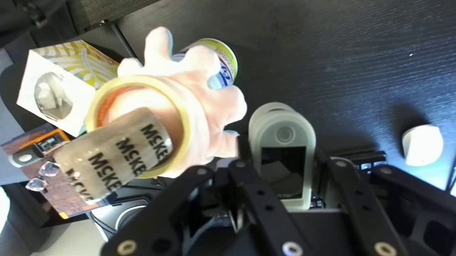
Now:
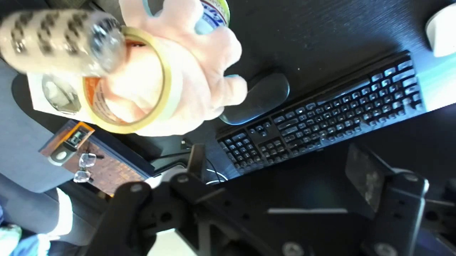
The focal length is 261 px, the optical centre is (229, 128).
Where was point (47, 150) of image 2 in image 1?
[11, 147]
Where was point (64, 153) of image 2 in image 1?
[29, 156]
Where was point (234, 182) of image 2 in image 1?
hidden
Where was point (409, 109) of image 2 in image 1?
hidden
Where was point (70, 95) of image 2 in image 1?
[59, 101]
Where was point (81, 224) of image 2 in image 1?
[10, 234]
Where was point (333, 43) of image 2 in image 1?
[321, 126]
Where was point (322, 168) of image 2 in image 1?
hidden
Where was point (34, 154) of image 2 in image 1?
out of view
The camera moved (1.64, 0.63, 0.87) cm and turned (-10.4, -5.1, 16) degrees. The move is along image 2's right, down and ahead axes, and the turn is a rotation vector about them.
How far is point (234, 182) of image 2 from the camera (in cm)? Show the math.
Match in image 1: hidden, so can't triangulate
Estimated depth ~ 73.4 cm
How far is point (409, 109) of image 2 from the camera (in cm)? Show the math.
Match in image 1: hidden, so can't triangulate
Estimated depth ~ 54.1 cm
